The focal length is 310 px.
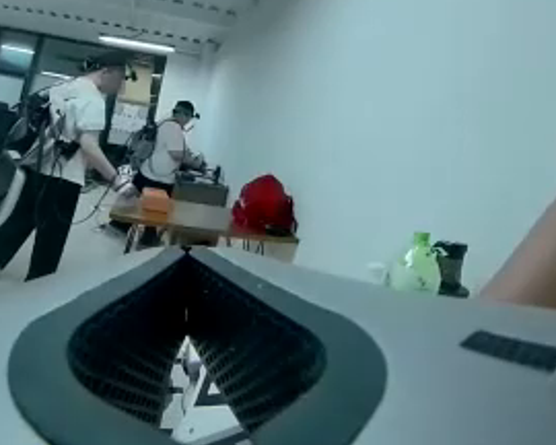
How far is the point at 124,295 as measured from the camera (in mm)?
79

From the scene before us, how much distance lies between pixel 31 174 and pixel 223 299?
5.696 feet

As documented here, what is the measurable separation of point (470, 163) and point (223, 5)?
3.43 m

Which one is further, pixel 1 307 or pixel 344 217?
pixel 344 217

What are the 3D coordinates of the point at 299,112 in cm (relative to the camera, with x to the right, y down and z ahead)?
(15.1, -64.9, 187.0)

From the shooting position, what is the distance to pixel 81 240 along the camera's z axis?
260.2 cm

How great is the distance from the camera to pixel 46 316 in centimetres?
6.3

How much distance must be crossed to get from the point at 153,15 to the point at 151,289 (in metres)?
4.12

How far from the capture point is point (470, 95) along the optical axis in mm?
887

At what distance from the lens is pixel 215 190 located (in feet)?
9.53

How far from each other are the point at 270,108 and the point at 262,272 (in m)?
2.32

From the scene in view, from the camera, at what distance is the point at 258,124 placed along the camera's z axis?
246.3 centimetres

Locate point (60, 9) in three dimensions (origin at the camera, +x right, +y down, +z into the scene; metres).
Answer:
(-2.719, -2.584, 2.694)

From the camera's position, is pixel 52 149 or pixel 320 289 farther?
pixel 52 149

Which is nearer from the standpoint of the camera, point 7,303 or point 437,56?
point 7,303

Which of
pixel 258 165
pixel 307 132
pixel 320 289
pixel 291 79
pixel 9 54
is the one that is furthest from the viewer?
pixel 9 54

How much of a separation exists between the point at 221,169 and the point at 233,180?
49.2cm

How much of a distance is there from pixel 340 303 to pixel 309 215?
161.4 cm

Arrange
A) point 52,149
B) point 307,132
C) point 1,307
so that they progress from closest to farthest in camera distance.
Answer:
point 1,307
point 52,149
point 307,132

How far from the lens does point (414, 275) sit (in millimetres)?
601

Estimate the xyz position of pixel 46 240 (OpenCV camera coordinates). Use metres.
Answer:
(-1.183, 0.179, 1.430)

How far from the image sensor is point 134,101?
378.9cm

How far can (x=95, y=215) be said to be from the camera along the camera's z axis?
3264 millimetres
